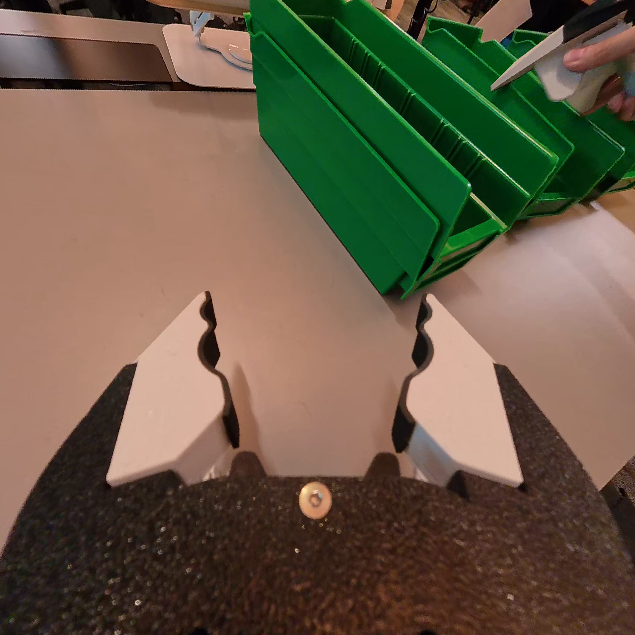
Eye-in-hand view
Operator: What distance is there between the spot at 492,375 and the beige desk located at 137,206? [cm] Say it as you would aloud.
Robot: Thirty centimetres
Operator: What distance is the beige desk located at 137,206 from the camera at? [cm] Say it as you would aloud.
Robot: Twenty-five centimetres
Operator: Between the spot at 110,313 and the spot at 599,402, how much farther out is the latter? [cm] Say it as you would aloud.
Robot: Six centimetres
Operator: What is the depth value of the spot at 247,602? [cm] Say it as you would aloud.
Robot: Four centimetres
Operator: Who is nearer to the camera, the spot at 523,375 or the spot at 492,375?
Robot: The spot at 492,375
